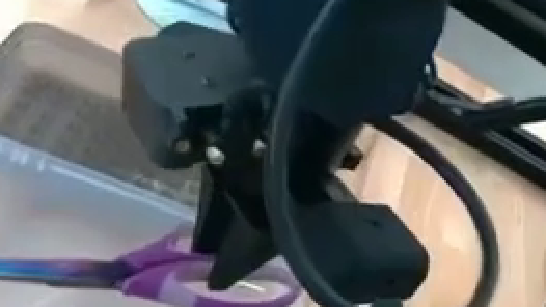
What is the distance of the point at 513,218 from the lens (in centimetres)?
61.4

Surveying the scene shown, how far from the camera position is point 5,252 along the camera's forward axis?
37.9 cm

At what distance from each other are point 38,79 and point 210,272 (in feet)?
0.72

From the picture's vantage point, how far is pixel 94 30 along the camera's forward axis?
57.0 cm

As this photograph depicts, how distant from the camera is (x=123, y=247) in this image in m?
0.41

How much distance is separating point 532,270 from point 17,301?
40.9cm

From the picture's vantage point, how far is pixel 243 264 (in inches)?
12.82

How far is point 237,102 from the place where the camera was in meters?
0.26

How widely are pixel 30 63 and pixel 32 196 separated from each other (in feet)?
0.40

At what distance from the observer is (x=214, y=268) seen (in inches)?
13.14

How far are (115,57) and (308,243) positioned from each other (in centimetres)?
31.7

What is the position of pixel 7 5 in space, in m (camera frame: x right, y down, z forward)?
(-0.188, -0.106, 0.550)

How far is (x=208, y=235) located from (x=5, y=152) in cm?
14.7

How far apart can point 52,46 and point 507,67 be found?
58.7 centimetres

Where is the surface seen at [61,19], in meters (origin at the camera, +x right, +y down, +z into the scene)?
(-0.154, -0.099, 0.561)

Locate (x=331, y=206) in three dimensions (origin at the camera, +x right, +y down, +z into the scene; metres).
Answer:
(0.025, 0.022, 0.280)

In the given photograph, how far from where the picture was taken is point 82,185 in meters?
0.42

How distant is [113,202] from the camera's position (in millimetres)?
422
